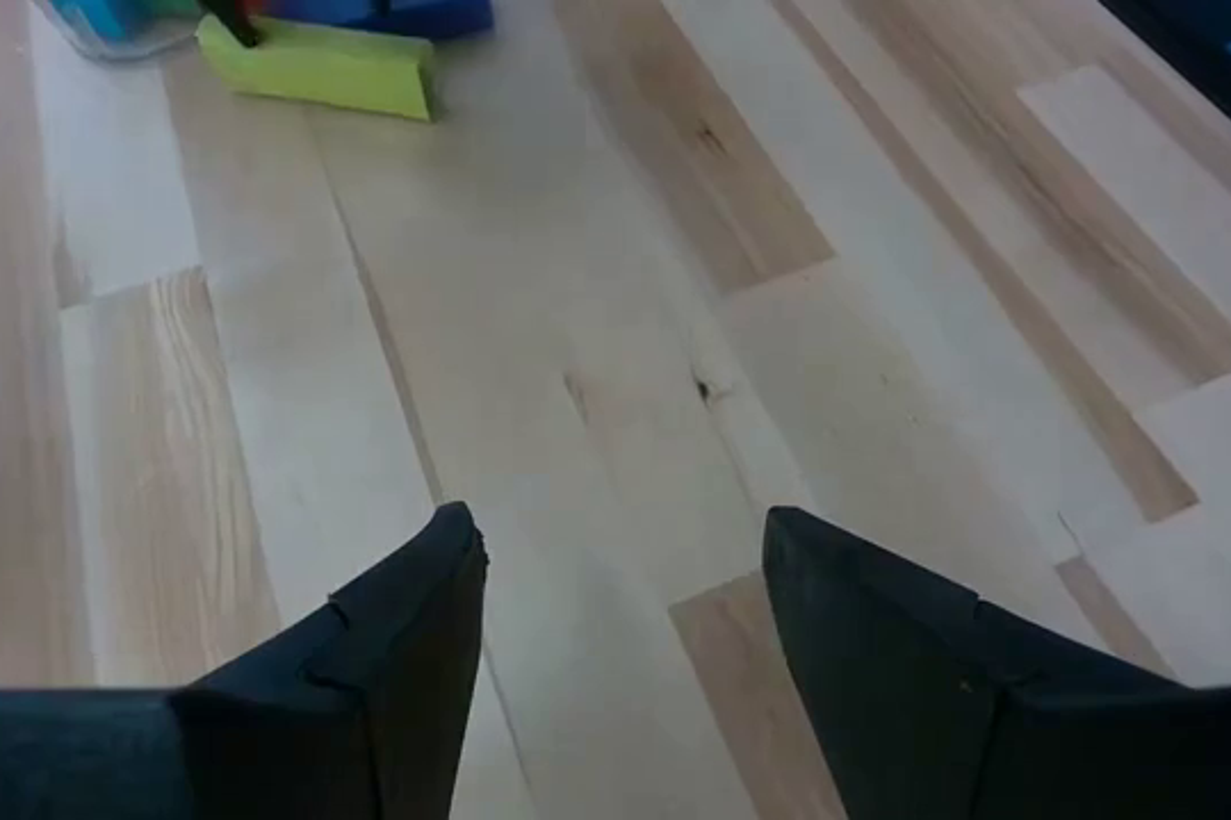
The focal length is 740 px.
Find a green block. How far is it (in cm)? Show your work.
Position in the image: (354, 69)
Opposite edges: (201, 48), (429, 81)
Size in the image = sqrt((429 - 201)^2 + (81 - 48)^2) = 230 px
Actual size: about 7.7 cm
Depth = focal length * actual size / size in the image = 740 * 7.7 / 230 = 24.8 cm
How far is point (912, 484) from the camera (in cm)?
18.6
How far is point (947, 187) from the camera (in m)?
0.226
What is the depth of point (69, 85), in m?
0.261
